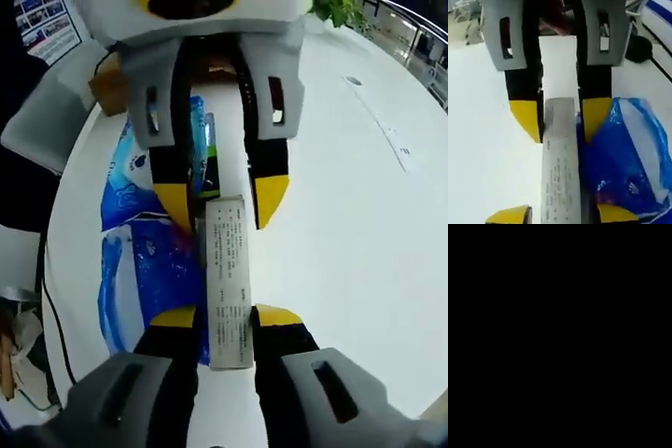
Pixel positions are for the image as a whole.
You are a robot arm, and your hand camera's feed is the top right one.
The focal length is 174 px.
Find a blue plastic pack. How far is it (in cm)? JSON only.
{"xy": [639, 172], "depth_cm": 13.1}
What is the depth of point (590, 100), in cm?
11.6
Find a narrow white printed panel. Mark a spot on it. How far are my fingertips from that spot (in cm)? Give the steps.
Where the fingertips would meet: at (559, 196), depth ≈ 12.4 cm
Narrow white printed panel: at (561, 168), depth ≈ 12.3 cm
Ahead = object depth - fingertip depth = 12.3 - 12.4 = -0.1 cm
Right of the fingertips ≈ 0.1 cm
Down from the fingertips ≈ -2.2 cm
Distance = √(ahead² + right² + down²) = √((-0.1)² + 0.1² + (-2.2)²) = 2.2 cm
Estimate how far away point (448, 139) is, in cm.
20.4
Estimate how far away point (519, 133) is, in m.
0.21
